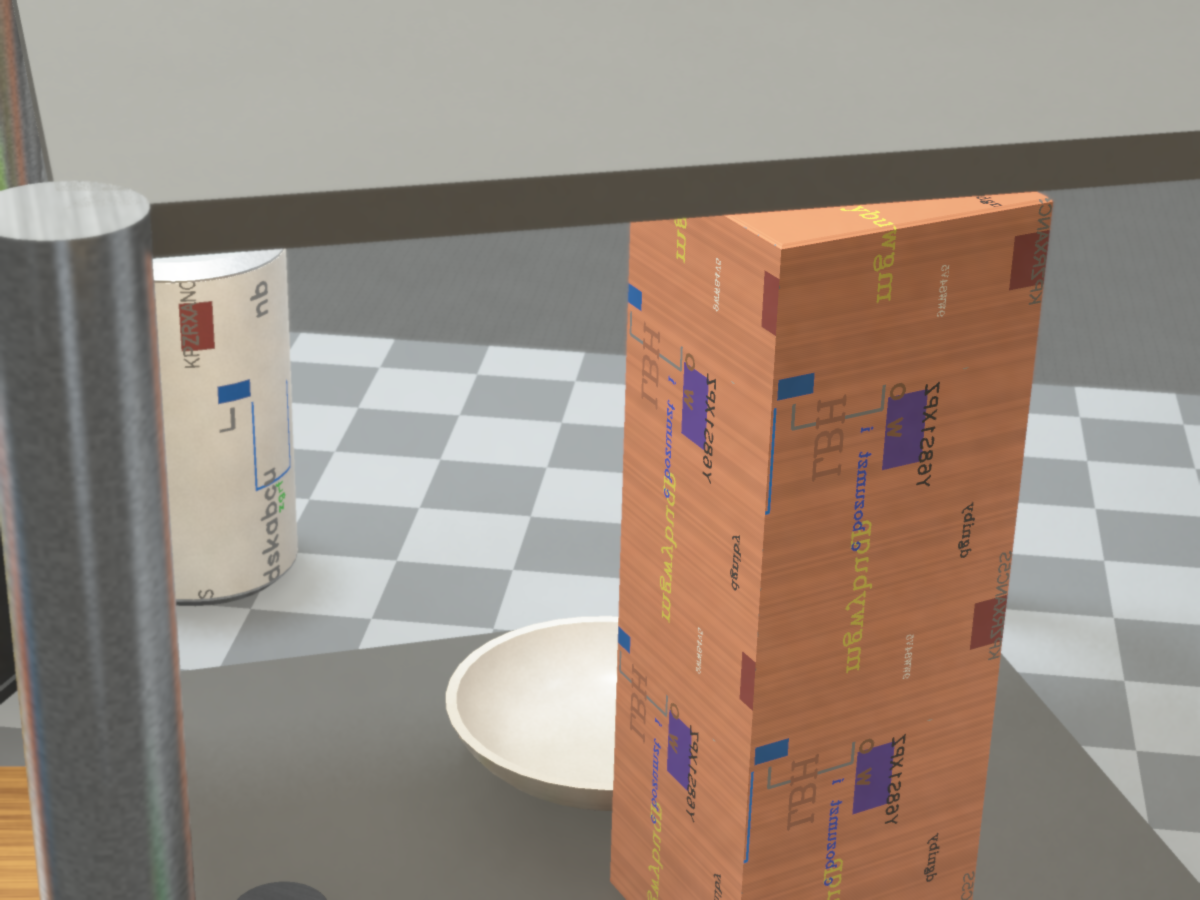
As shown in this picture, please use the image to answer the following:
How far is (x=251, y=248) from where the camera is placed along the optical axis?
0.876ft

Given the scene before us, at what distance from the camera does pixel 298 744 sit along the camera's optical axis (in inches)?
26.06

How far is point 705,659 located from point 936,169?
0.847ft

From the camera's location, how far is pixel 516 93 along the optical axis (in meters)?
0.305

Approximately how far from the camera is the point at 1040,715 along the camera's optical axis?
0.686 meters

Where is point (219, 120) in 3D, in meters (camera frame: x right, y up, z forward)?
(-0.049, 0.043, 0.291)

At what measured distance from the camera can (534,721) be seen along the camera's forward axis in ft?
2.192

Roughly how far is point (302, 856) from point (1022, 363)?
0.794ft

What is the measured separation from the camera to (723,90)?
1.011 feet

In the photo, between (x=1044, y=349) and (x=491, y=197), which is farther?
(x=1044, y=349)

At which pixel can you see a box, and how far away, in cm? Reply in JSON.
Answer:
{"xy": [818, 544], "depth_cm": 50.5}

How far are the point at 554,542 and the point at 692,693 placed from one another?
0.853 feet

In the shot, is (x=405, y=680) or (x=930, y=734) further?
(x=405, y=680)

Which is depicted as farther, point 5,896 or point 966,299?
point 5,896

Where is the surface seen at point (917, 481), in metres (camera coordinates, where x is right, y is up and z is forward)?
(0.072, -0.007, 0.512)

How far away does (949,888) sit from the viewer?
0.574 meters

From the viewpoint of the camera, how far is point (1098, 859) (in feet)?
2.033

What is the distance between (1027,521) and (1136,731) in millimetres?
141
